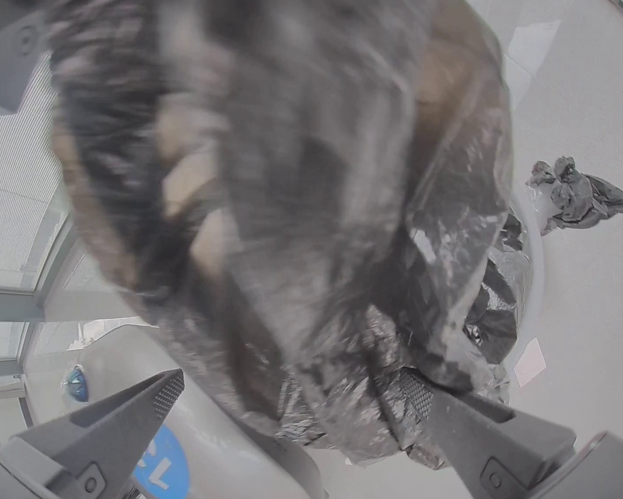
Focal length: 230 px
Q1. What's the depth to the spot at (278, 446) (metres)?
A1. About 0.174 metres

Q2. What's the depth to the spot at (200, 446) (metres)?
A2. About 0.135 metres

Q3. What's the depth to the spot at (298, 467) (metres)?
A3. About 0.168 metres

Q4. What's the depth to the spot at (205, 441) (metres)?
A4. About 0.138 metres

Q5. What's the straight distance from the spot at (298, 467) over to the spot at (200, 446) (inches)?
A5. About 4.0 inches

